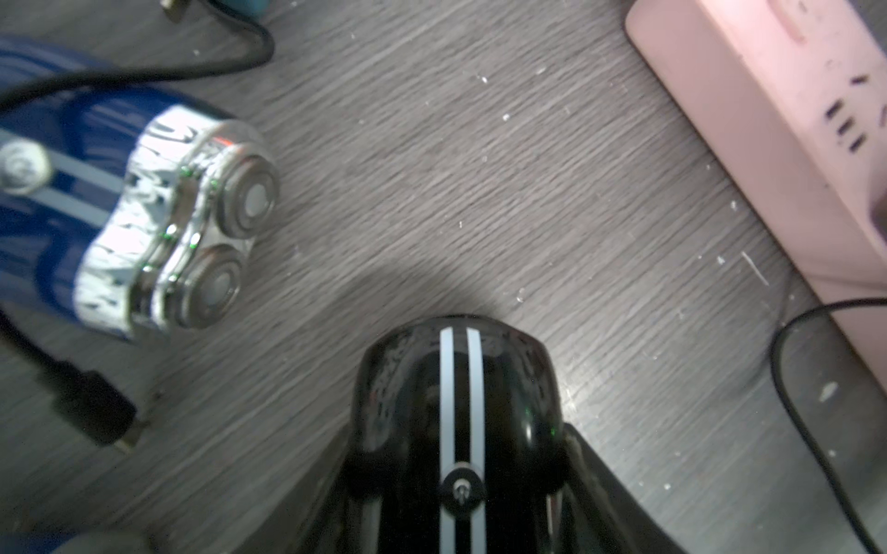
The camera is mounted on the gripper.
Horizontal and vertical move so the jaws point at the pink power strip? A rough figure will do. Right 10 cm and up 10 cm.
How do I reposition the tool tip sideways and up or down so it's aimed at the blue white-striped shaver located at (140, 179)? A rough figure will do. Left 6 cm and up 7 cm.
In the direction the gripper is pointing, how far off is the pink power strip? A rough figure will do. 5 cm.
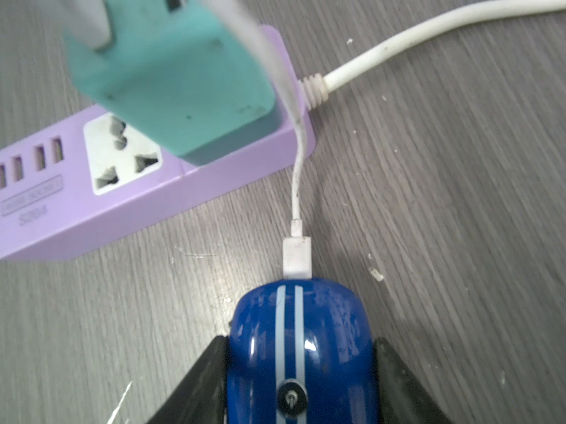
Horizontal and vertical move so the jaws point at the purple power strip? A rough figure will do. Left 11 cm and up 4 cm.
How do I reposition the tool tip sideways and up or down so it's aimed at the teal adapter? A rough figure will do. Left 3 cm and up 9 cm.
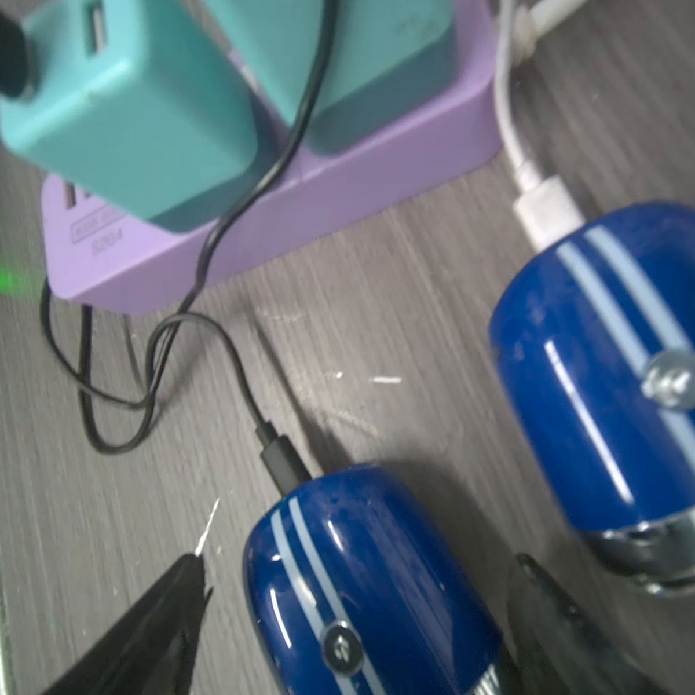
Horizontal and vertical move so the jaws point at the purple power strip? A rough figure will do. Left 8 cm and up 6 cm.
How do I reposition the tool tip sideways and up or down so it's aimed at the teal adapter located at (141, 117)? A rough figure will do. Left 5 cm and up 9 cm.
